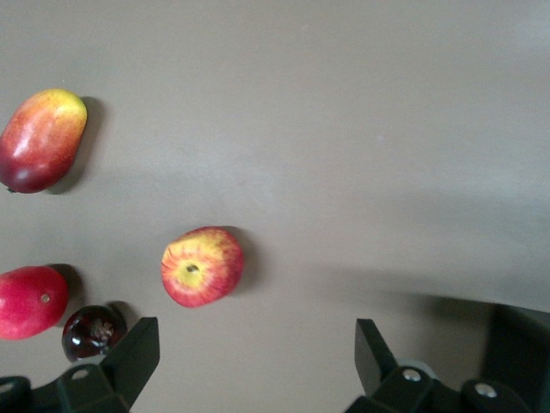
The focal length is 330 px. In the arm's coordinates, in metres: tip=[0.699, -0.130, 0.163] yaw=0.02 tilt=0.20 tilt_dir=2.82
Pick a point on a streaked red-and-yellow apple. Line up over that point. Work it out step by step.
Streaked red-and-yellow apple: at (202, 267)
Spot straight below the gripper: (299, 268)
Offset right in the image: about -0.076 m
Offset up in the image: about 0.012 m
Image right, in the arm's axes = (cos(yaw), sin(yaw)) = (cos(0.02), sin(0.02)) = (1.000, 0.020)
Image up, in the arm's axes = (-sin(yaw), cos(yaw)) = (-0.020, 1.000)
Move = offset right * image right + offset up * image up = -0.076 * (1.000, 0.020) + 0.012 * (-0.020, 1.000) = (-0.076, 0.010) m
Goal = tip + move = (0.699, -0.130) + (-0.076, 0.010) = (0.623, -0.120) m
Distance to move = sqrt((-0.076)^2 + 0.010^2) = 0.077 m
Lined up to begin with (within 0.02 m)? 0.077 >= 0.02, so no
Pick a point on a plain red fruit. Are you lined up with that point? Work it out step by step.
Plain red fruit: at (30, 301)
Spot straight below the gripper: (299, 268)
Offset right in the image: about -0.263 m
Offset up in the image: about -0.029 m
Image right, in the arm's axes = (cos(yaw), sin(yaw)) = (cos(0.02), sin(0.02)) = (1.000, 0.020)
Image up, in the arm's axes = (-sin(yaw), cos(yaw)) = (-0.020, 1.000)
Move = offset right * image right + offset up * image up = -0.263 * (1.000, 0.020) + (-0.029) * (-0.020, 1.000) = (-0.262, -0.034) m
Goal = tip + move = (0.699, -0.130) + (-0.262, -0.034) = (0.437, -0.164) m
Distance to move = sqrt((-0.262)^2 + (-0.034)^2) = 0.264 m
Lined up (within 0.02 m)? 0.264 >= 0.02, so no
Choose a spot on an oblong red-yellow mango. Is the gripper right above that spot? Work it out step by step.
Oblong red-yellow mango: at (40, 139)
Spot straight below the gripper: (299, 268)
Offset right in the image: about -0.246 m
Offset up in the image: about 0.131 m
Image right, in the arm's axes = (cos(yaw), sin(yaw)) = (cos(0.02), sin(0.02)) = (1.000, 0.020)
Image up, in the arm's axes = (-sin(yaw), cos(yaw)) = (-0.020, 1.000)
Move = offset right * image right + offset up * image up = -0.246 * (1.000, 0.020) + 0.131 * (-0.020, 1.000) = (-0.249, 0.126) m
Goal = tip + move = (0.699, -0.130) + (-0.249, 0.126) = (0.450, -0.004) m
Distance to move = sqrt((-0.249)^2 + 0.126^2) = 0.279 m
Lined up (within 0.02 m)? 0.279 >= 0.02, so no
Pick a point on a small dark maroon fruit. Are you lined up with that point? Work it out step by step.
Small dark maroon fruit: at (93, 331)
Spot straight below the gripper: (299, 268)
Offset right in the image: about -0.199 m
Offset up in the image: about -0.058 m
Image right, in the arm's axes = (cos(yaw), sin(yaw)) = (cos(0.02), sin(0.02)) = (1.000, 0.020)
Image up, in the arm's axes = (-sin(yaw), cos(yaw)) = (-0.020, 1.000)
Move = offset right * image right + offset up * image up = -0.199 * (1.000, 0.020) + (-0.058) * (-0.020, 1.000) = (-0.198, -0.062) m
Goal = tip + move = (0.699, -0.130) + (-0.198, -0.062) = (0.501, -0.192) m
Distance to move = sqrt((-0.198)^2 + (-0.062)^2) = 0.207 m
Lined up (within 0.02 m)? 0.207 >= 0.02, so no
